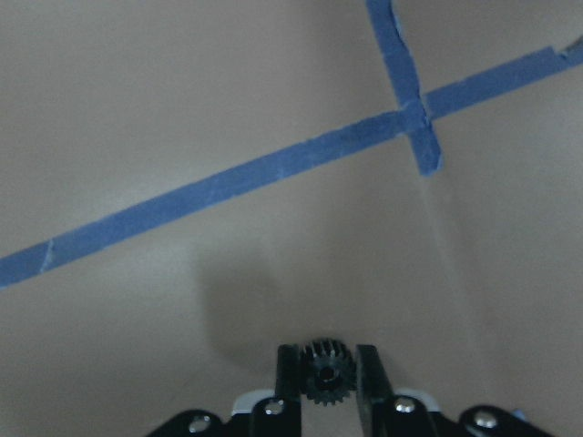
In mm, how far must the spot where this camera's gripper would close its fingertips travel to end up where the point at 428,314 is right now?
45

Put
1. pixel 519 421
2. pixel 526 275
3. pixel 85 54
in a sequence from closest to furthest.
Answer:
pixel 519 421 < pixel 85 54 < pixel 526 275

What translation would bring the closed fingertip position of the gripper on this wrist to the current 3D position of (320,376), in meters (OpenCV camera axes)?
(-0.004, -0.008, -0.027)

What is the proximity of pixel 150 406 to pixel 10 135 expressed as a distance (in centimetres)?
10.9

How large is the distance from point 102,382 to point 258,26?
0.14 metres

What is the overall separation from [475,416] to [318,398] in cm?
4.1

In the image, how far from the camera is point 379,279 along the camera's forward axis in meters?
0.16

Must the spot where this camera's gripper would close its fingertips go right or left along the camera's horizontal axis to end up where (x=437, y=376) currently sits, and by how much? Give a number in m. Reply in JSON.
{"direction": "right", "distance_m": 0.044}

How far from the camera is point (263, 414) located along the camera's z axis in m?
0.11

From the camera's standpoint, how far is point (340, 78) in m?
0.15

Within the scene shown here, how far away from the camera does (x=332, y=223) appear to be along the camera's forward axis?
0.15 metres

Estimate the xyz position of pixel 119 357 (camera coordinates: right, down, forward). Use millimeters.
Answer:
(-64, 51, 156)

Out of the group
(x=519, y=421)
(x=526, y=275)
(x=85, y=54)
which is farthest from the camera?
(x=526, y=275)

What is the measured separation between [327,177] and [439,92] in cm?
5.0

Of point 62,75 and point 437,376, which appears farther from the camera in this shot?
point 437,376

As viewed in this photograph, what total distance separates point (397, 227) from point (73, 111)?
12.0 centimetres

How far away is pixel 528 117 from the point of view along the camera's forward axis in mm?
153

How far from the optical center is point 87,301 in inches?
6.01

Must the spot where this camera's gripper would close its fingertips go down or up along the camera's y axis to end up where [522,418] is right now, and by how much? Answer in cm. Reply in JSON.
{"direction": "down", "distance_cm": 2.3}

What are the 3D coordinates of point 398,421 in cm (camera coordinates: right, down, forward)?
(2.6, 5.0, 10.4)

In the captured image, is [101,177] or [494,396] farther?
[494,396]

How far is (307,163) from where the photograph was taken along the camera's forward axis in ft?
0.49

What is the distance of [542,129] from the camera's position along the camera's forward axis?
154mm

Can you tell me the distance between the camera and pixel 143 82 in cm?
14.3

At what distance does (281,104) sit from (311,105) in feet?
0.04

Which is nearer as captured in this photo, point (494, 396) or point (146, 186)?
point (146, 186)

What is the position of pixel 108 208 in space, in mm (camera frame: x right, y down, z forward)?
(-65, -4, 148)
